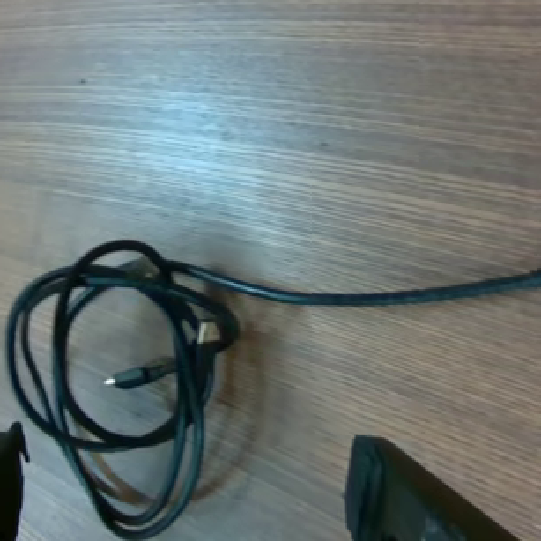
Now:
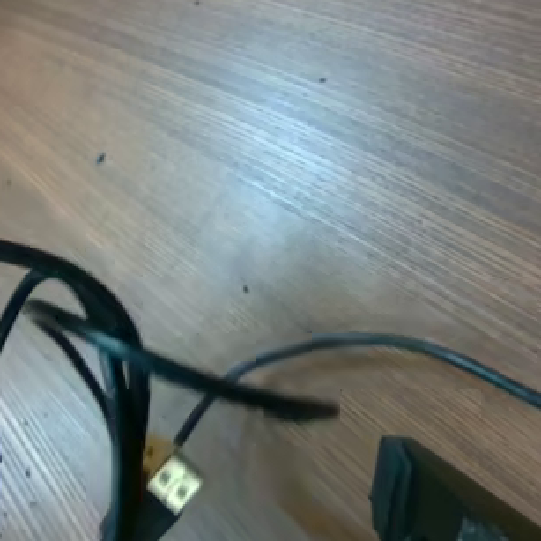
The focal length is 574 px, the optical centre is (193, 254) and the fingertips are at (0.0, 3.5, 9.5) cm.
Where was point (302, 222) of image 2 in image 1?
[105, 210]
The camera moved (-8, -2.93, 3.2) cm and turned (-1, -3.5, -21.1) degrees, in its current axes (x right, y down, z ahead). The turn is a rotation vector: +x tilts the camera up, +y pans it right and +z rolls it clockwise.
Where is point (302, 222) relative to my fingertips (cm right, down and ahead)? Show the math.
Same point in image 1: (105, 210)
Lens distortion: small
Corrected for the turn = (105, 210) rotated by (1, 3.5, 21.1) degrees = (163, 178)
Shift in x = 163 - 302 = -139 px
Pixels from centre = 163 - 193 = -30 px
Depth = (focal length * move right - pixels from centre * move ahead) / shift = (574 * (-8) - (-30) * 3.2) / (-139) = (-4592 - (-96)) / (-139) = -4496 / (-139) = 32.3 cm
Right of the camera = (x - centre x) * depth / focal length = (302 - 193) * 32.3 / 574 = 6.1 cm
Down from the camera = (y - centre y) * depth / focal length = (222 - 254) * 32.3 / 574 = -1.8 cm
From the fingertips = (right, down, depth) - fingertips = (6.1, -1.8, 32.3) - (0.0, 3.5, 9.5) = (6.1, -5.3, 22.8) cm
Between the fingers? no
